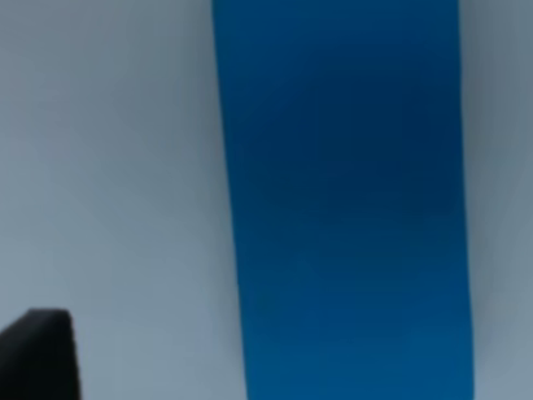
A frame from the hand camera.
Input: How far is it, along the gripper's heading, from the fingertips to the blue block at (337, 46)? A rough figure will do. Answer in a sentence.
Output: The along-axis distance from the fingertips to the blue block at (337, 46) works out to 3 in.
